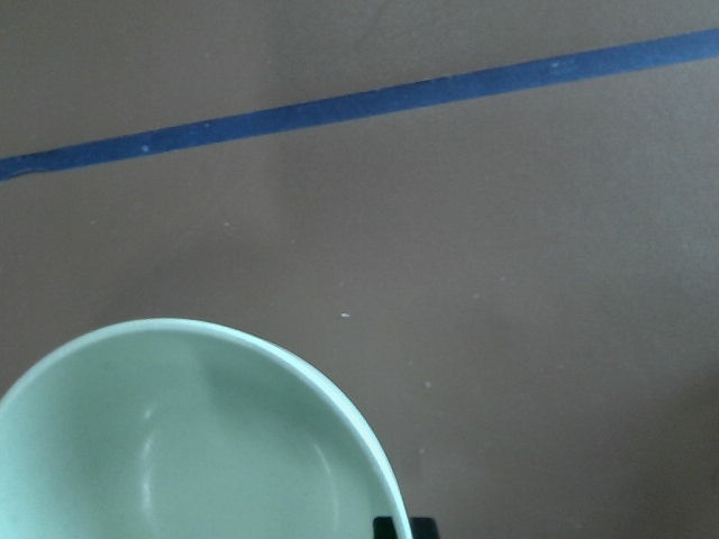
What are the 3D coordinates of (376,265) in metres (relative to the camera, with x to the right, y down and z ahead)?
(0.006, -0.001, 0.198)

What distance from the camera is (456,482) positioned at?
0.19m

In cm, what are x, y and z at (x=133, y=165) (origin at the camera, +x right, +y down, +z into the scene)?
(-9.4, -4.2, 21.5)

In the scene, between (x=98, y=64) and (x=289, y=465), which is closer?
(x=289, y=465)

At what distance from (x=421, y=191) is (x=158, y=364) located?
0.11m

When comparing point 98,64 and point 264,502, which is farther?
point 98,64

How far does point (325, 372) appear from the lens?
19.9cm

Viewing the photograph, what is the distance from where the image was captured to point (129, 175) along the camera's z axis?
0.21 m

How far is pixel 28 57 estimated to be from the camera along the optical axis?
225mm

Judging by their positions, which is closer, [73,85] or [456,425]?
[456,425]

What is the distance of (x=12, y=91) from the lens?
0.23 meters

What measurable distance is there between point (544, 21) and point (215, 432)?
0.20m

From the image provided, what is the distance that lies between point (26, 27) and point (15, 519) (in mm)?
200

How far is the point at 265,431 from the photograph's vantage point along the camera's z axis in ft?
0.62

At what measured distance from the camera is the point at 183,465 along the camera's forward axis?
19.2 cm

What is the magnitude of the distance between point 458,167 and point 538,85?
0.04m

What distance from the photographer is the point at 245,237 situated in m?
0.21

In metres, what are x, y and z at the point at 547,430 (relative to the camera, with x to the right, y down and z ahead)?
(0.067, 0.058, 0.185)

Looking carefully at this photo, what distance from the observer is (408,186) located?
0.647ft

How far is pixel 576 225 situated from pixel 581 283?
0.02m

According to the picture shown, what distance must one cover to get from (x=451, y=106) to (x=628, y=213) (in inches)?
2.96
